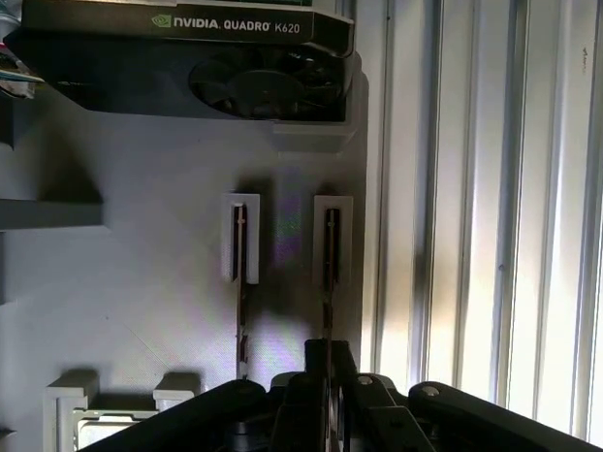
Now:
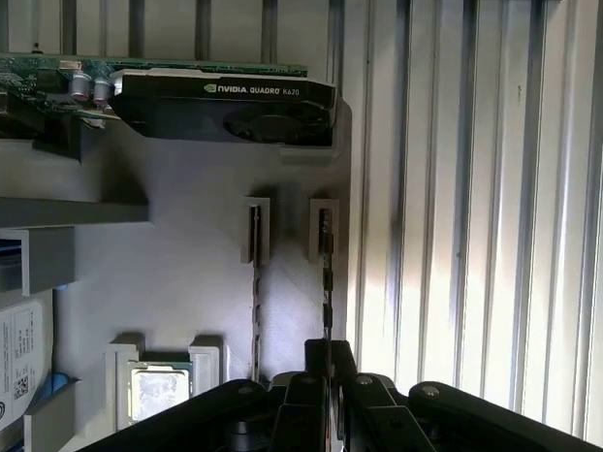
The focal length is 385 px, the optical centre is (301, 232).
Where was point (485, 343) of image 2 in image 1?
[536, 382]
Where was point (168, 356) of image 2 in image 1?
[127, 402]
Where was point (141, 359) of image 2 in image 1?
[90, 406]
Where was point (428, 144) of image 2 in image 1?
[466, 125]
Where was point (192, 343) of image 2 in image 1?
[159, 386]
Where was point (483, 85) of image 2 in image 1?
[537, 50]
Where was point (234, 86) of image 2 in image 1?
[198, 19]
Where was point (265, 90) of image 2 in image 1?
[247, 25]
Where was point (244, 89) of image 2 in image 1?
[215, 24]
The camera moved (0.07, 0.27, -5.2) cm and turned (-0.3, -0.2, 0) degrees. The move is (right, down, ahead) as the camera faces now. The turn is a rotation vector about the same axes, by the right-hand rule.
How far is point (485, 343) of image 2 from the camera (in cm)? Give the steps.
Same point in image 1: (536, 382)
Lens distortion: small
With the camera's turn undone = (536, 382) rotated by (0.3, 0.2, 0) degrees = (537, 380)
Parallax in x = 537 - 485 = 52 px
Pixels from centre = 537 - 301 = 236 px
Depth = (focal length * move right - pixels from centre * move ahead) / parallax = (385 * 0.07 - 236 * (-5.2)) / 52 = (26.95 - (-1227.2)) / 52 = 1254.15 / 52 = 24.1 cm
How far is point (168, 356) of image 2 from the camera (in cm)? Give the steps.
Same point in image 1: (127, 402)
Lens distortion: small
With the camera's turn undone = (127, 402) rotated by (0.3, 0.2, 0) degrees = (129, 399)
Parallax in y = 399 - 356 = 43 px
Pixels from centre = 399 - 232 = 167 px
Depth = (focal length * move down - pixels from centre * move ahead) / parallax = (385 * 0.27 - 167 * (-5.2)) / 43 = (103.95 - (-868.4)) / 43 = 972.35 / 43 = 22.6 cm
